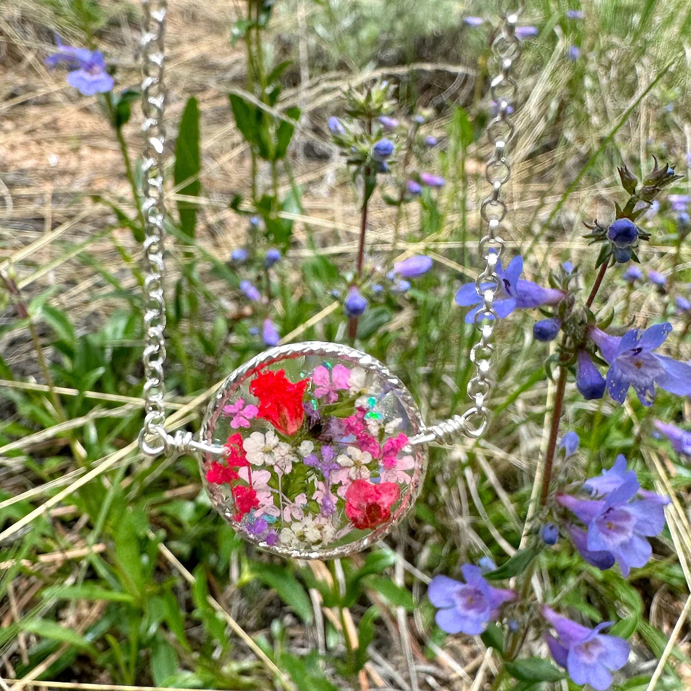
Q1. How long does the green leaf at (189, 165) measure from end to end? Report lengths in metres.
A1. about 0.034 m

